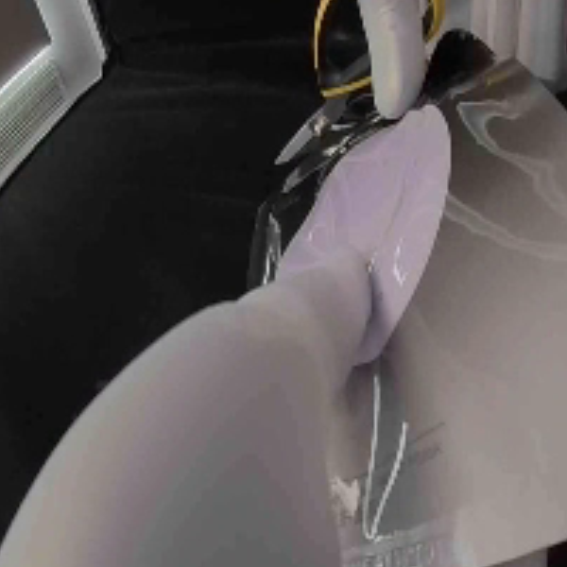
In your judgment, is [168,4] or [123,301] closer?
[123,301]

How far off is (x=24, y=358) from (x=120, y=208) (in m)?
0.365

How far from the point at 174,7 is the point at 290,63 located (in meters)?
0.393

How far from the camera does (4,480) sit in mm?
535

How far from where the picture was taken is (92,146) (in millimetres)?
1027

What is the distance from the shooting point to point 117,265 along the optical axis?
78.9cm

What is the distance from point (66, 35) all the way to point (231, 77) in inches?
21.63

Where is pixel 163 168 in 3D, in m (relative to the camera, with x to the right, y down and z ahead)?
(-0.297, -0.240, 0.939)

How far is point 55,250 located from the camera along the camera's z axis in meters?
0.828

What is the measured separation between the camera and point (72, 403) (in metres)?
0.618

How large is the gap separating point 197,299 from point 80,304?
0.259 meters

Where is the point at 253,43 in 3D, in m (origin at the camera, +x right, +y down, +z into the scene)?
(-0.079, -0.592, 1.124)

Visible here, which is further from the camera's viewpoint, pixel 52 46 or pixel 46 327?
pixel 52 46

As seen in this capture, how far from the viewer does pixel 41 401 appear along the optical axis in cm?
62.1

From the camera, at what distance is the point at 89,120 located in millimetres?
1099

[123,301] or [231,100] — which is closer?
[123,301]

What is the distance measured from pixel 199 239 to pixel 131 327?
20.8 cm

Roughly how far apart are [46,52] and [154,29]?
348 mm

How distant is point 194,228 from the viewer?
2.708 feet

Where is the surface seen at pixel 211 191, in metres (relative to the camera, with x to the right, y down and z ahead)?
(-0.163, -0.173, 0.880)

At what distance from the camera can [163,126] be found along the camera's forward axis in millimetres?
1033
